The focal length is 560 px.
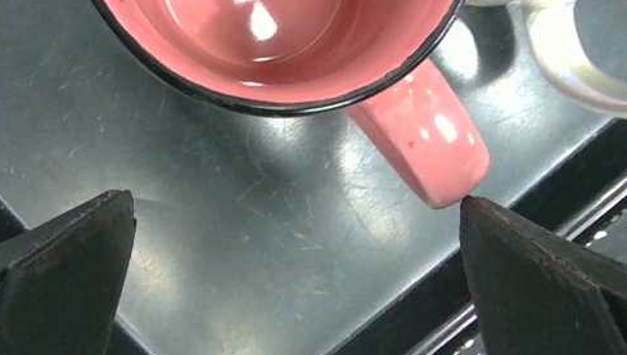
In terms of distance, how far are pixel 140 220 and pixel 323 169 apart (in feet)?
0.26

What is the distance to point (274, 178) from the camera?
0.778 ft

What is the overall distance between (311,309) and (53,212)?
0.12 metres

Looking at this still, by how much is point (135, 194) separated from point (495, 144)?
0.519 feet

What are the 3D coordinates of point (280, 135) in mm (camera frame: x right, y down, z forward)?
(-14, -18, 234)

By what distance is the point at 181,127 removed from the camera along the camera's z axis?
0.23 meters

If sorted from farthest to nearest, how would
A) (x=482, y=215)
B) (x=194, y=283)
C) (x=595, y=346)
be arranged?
(x=194, y=283) → (x=482, y=215) → (x=595, y=346)

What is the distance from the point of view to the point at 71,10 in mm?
210

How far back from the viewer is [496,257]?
0.405 feet

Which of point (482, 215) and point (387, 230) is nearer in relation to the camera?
point (482, 215)

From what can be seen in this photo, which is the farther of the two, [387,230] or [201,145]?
[387,230]

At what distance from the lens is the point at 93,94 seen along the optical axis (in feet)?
0.71

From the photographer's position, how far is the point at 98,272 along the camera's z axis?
12.7 centimetres

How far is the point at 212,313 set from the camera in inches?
9.67

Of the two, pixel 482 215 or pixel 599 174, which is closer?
pixel 482 215

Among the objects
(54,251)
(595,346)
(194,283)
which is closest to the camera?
(595,346)

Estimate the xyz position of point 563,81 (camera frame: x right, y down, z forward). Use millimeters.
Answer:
(89, -34, 198)

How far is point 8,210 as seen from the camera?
0.22 meters

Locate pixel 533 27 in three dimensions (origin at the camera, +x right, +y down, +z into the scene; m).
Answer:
(0.082, -0.056, 0.205)

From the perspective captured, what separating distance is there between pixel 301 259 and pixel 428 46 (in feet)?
0.49

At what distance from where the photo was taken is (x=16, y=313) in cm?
9.1

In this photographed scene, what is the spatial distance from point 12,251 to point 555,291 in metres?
0.10

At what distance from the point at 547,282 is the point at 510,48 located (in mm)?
167
